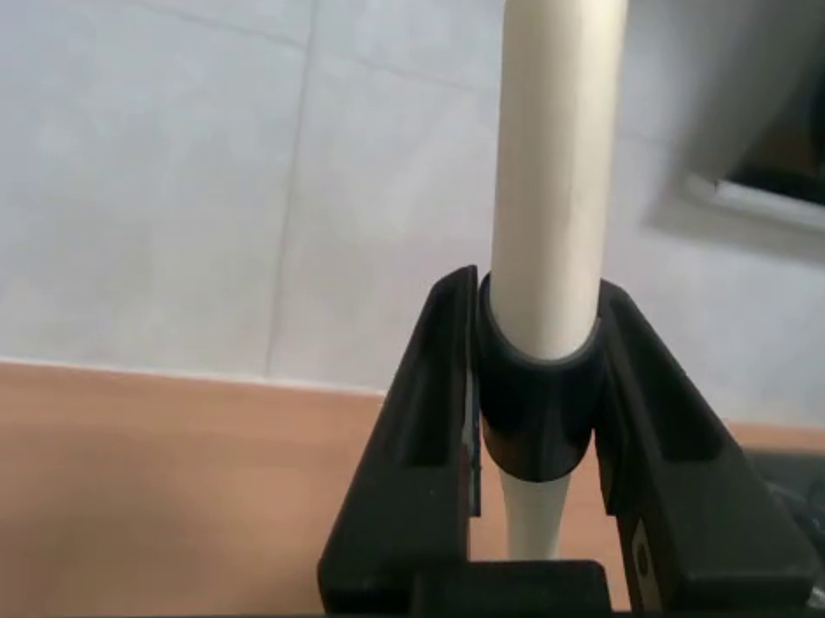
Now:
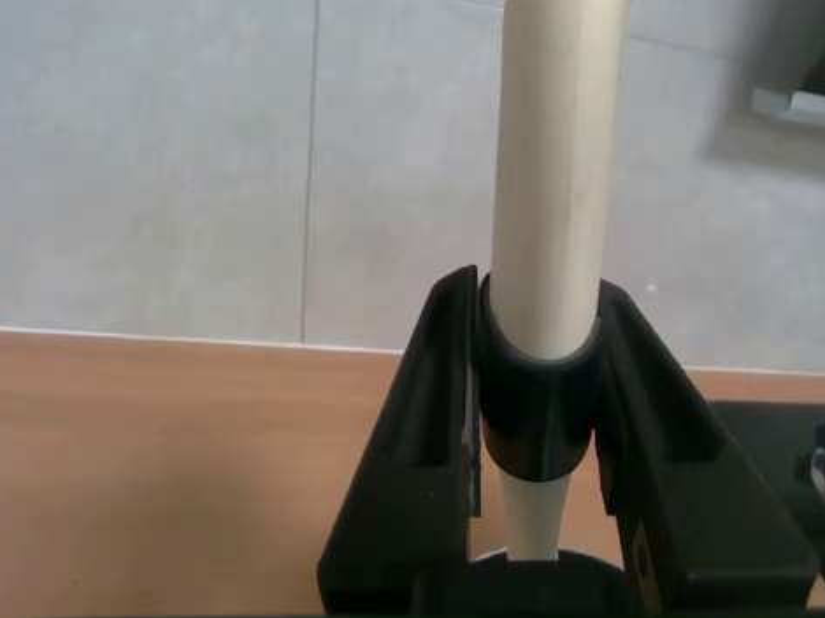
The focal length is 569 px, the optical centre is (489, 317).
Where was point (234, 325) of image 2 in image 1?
[201, 358]
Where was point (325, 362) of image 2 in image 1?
[290, 397]
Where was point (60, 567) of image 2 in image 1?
[36, 594]
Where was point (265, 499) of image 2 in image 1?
[235, 529]
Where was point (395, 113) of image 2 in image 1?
[372, 172]
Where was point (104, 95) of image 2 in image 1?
[97, 140]
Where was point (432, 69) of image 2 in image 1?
[409, 136]
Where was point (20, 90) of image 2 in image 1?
[14, 130]
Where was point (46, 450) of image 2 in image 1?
[18, 478]
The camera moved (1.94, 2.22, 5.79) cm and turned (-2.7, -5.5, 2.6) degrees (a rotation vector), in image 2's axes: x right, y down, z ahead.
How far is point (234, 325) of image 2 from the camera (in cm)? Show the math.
Same point in image 1: (201, 358)
Lens distortion: small
Without the rotation = (201, 358) rotated by (2.7, 5.5, -2.6) degrees = (269, 341)
Disparity in x = 269 - 234 = 35 px
Pixels from centre = 269 - 489 = -220 px
Depth = (focal length · move right - pixels from centre · move ahead) / disparity = (569 · 1.94 - (-220) · 5.79) / 35 = (1103.86 - (-1273.8)) / 35 = 2377.66 / 35 = 67.9 cm
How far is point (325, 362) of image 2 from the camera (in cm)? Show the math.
Same point in image 1: (290, 397)
Lens distortion: small
Without the rotation = (290, 397) rotated by (2.7, 5.5, -2.6) degrees = (353, 375)
Disparity in x = 353 - 325 = 28 px
Pixels from centre = 353 - 489 = -136 px
Depth = (focal length · move right - pixels from centre · move ahead) / disparity = (569 · 1.94 - (-136) · 5.79) / 28 = (1103.86 - (-787.44)) / 28 = 1891.3 / 28 = 67.5 cm
